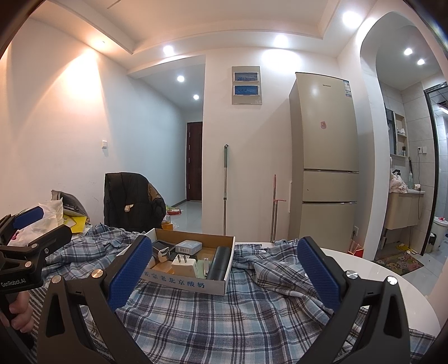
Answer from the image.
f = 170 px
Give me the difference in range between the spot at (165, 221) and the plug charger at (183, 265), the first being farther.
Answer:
2.05 m
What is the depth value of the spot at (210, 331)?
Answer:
0.18 m
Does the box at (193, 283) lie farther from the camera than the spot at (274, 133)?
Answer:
no
